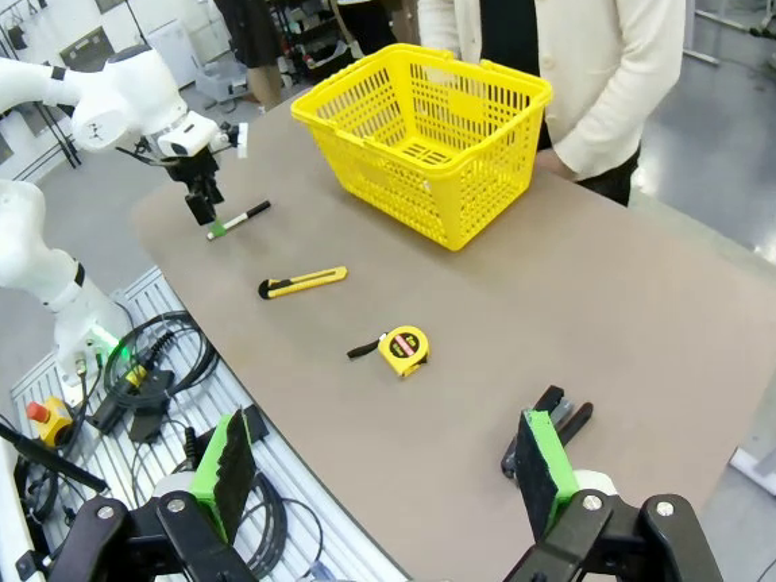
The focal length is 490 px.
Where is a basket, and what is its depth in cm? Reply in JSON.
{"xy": [427, 135], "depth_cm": 91.0}
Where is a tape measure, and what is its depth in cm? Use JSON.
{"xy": [402, 346], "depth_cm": 61.7}
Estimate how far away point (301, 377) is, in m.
0.642
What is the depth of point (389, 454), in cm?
54.2
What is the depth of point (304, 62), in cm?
314.8
